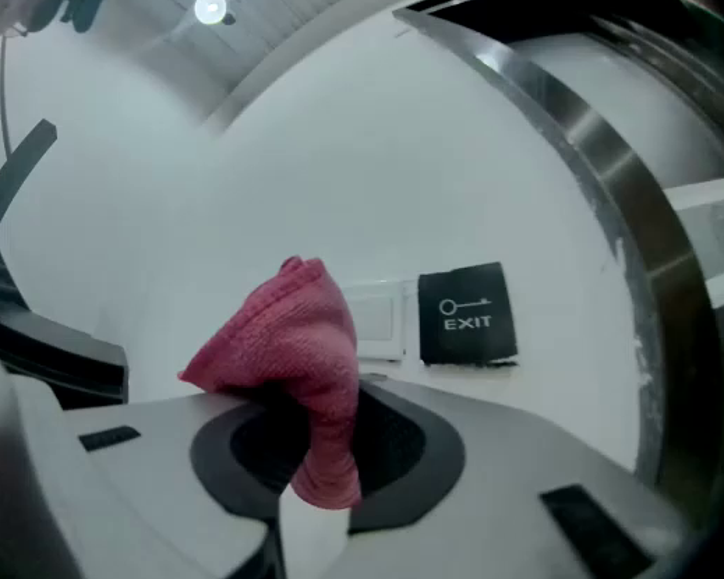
- Tell me how far into the scene the spot at pixel x=409, y=143 sits, measured from the camera.
[a] 13.1 centimetres [b] 28.6 centimetres [c] 62.5 centimetres
- b
- distance the spot at pixel x=285, y=228 and the spot at pixel x=246, y=332
[a] 19.3 centimetres [b] 33.3 centimetres
- b
- depth from camera for the spot at pixel x=438, y=302
[a] 19.6 centimetres [b] 29.3 centimetres [c] 13.1 centimetres
- a
- What's the front-to-back distance from the spot at pixel x=246, y=332 to the spot at pixel x=469, y=377, relative to the camera?
[a] 7.6 centimetres [b] 10.7 centimetres [c] 5.4 centimetres [d] 15.1 centimetres
- b
- How far does the spot at pixel x=285, y=228 lie from the point of view of this shot?
[a] 18.7 centimetres [b] 9.8 centimetres [c] 35.7 centimetres [d] 67.9 centimetres
- c
